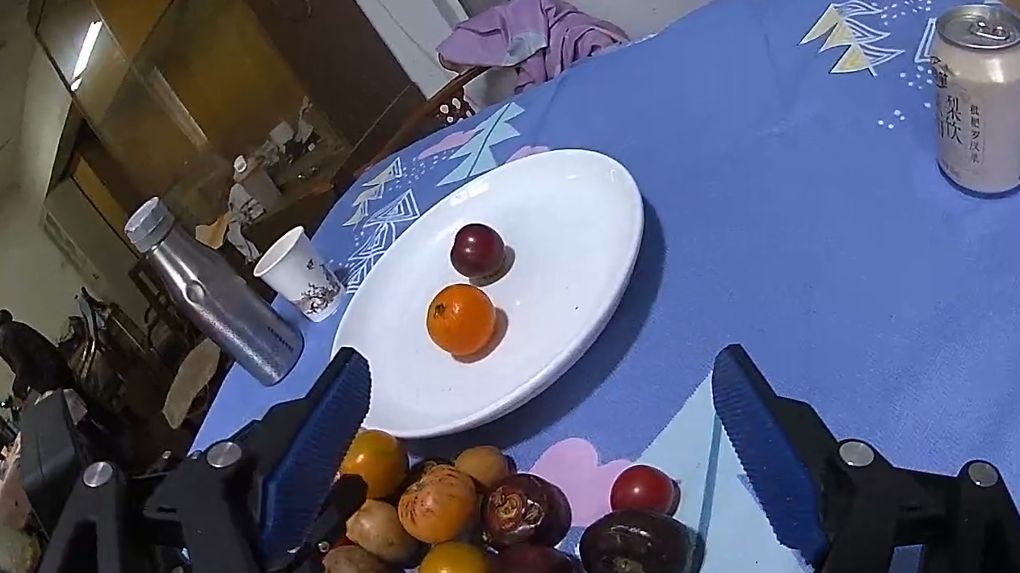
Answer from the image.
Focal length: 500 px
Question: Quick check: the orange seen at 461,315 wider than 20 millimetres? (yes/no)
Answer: yes

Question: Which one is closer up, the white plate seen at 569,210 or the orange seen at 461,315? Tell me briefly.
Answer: Should be the orange.

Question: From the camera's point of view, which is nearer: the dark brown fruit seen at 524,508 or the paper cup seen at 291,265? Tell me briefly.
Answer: The dark brown fruit, by the look of it.

